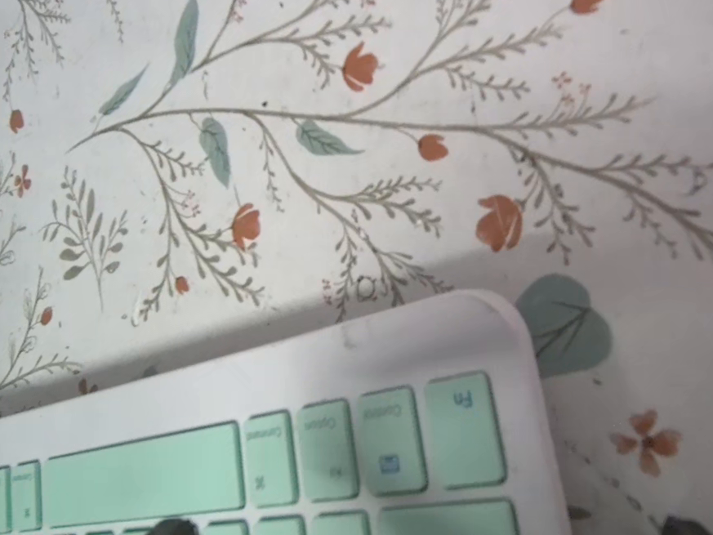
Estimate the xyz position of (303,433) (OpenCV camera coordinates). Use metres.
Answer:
(-0.011, 0.034, 0.126)

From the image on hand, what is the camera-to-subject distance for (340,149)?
146mm

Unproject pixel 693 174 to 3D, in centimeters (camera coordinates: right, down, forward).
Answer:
(6.4, -1.6, 9.5)

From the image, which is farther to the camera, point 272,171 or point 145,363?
point 145,363

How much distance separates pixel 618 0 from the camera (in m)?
0.105

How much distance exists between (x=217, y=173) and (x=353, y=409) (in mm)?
88

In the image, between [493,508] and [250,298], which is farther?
[250,298]

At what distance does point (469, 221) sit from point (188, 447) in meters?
0.089

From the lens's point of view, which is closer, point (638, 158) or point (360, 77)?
point (638, 158)

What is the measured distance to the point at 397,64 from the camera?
137 millimetres

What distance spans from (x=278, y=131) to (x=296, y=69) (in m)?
0.017

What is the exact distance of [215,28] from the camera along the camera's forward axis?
17.9 cm

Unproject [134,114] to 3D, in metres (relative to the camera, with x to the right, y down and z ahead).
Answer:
(-0.075, -0.050, 0.201)

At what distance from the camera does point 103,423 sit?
0.170m

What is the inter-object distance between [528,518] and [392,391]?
1.33 inches

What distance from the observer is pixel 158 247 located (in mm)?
188

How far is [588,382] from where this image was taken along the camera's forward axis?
4.12 inches

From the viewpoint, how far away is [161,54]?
19.4 centimetres

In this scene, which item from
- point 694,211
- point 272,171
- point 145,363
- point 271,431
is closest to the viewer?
point 694,211

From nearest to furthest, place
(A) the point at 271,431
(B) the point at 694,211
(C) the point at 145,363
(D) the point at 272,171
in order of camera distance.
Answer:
(B) the point at 694,211 → (A) the point at 271,431 → (D) the point at 272,171 → (C) the point at 145,363

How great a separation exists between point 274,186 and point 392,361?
6.7 centimetres

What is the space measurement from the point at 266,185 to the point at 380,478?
0.083 metres

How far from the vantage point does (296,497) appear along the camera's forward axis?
0.127 m
